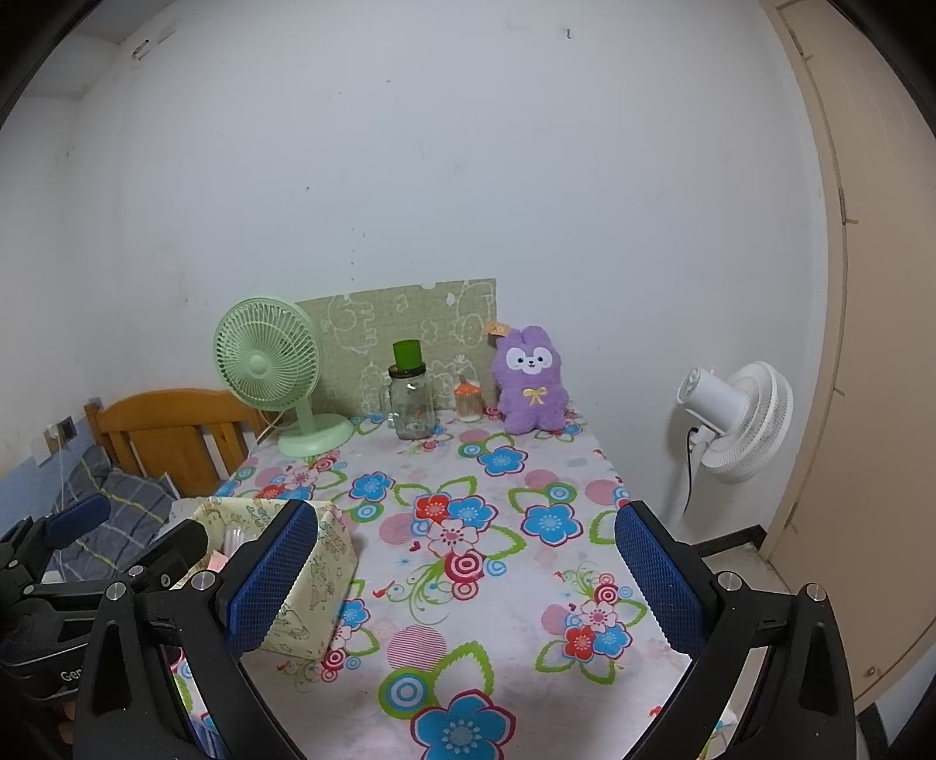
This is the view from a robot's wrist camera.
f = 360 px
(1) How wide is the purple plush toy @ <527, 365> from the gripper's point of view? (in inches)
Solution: ~4.8 inches
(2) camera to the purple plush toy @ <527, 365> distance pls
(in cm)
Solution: ~68.1 centimetres
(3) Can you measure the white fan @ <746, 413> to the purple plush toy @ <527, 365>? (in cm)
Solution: ~49.3 centimetres
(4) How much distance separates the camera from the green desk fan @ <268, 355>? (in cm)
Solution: ~53.9 centimetres
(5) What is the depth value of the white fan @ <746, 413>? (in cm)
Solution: ~59.4 centimetres
